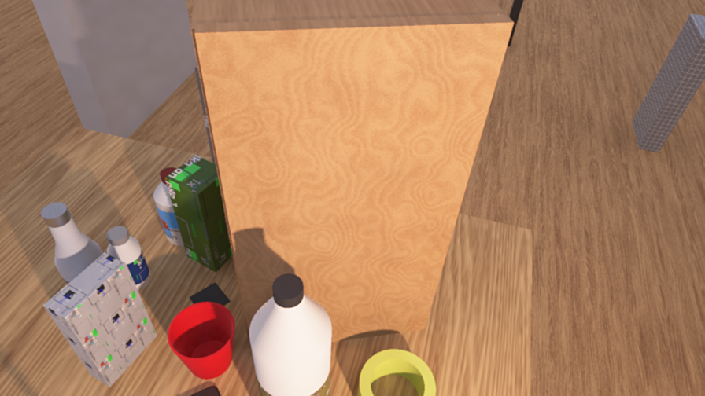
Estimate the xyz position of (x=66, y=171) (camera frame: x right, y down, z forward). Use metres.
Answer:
(-0.593, -0.055, 1.028)

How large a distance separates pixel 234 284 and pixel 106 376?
23.4cm

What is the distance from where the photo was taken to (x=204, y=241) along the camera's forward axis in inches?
32.03

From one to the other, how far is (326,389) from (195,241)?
366 mm

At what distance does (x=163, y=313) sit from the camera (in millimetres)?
802

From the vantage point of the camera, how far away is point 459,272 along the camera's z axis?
2.930ft

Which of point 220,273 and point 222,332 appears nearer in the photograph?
point 222,332

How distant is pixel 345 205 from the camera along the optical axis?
1.868 feet

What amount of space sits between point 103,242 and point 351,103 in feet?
2.114

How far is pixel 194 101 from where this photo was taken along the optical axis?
2.709 m

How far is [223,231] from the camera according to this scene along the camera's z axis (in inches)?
32.84

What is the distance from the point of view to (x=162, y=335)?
77.5 centimetres

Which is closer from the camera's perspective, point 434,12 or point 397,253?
point 434,12

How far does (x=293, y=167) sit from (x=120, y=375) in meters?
0.453

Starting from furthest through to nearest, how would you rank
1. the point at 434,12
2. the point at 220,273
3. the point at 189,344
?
the point at 220,273
the point at 189,344
the point at 434,12

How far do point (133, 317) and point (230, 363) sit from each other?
6.06 inches

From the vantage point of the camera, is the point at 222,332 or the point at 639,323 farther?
the point at 639,323

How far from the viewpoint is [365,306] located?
72.6 cm

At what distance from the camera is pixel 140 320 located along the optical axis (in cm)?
72.0

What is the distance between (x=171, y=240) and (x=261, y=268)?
35.0 cm

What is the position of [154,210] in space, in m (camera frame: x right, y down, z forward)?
(-0.384, 0.025, 0.962)

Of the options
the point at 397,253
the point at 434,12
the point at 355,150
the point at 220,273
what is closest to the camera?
the point at 434,12

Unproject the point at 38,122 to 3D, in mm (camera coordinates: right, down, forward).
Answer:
(-1591, -384, 2510)
